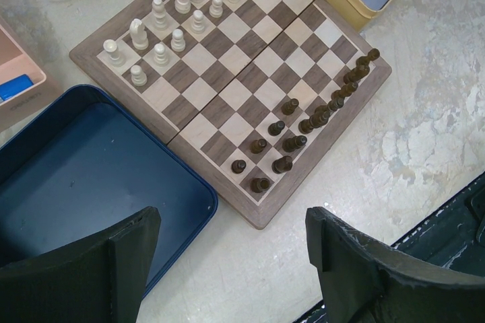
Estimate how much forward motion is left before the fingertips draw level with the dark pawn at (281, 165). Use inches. 5.3 in
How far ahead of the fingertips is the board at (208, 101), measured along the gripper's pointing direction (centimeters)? 19.6 cm
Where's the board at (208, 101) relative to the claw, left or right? Left
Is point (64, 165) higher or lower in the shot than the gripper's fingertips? Higher
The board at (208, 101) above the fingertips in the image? Yes
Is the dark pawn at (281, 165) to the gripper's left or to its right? Right
